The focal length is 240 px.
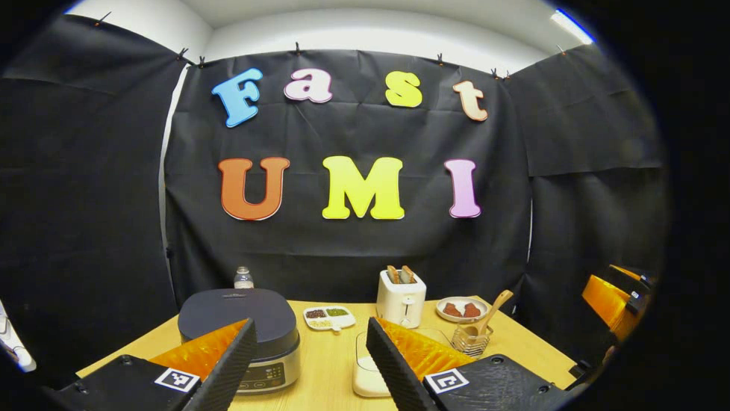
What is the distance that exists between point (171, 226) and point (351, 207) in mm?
839

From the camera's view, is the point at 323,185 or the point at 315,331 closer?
the point at 315,331

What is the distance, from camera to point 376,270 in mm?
946

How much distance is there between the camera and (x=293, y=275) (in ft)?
2.94

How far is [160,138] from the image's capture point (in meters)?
0.76

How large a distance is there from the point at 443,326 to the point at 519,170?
2.718 ft

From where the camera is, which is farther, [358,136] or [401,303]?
[358,136]

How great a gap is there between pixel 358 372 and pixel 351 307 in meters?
0.42

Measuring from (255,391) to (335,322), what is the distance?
38.6cm

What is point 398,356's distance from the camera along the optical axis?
9.1 cm

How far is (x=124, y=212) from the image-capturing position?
1.922ft

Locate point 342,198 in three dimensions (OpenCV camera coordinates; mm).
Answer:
(-87, -32, 952)

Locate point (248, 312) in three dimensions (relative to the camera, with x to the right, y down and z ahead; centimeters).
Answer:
(-19.7, 21.4, 34.1)

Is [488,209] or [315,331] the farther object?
[488,209]

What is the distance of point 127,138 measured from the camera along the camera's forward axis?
571 millimetres

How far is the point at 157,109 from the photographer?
0.70 meters

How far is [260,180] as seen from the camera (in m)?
0.91
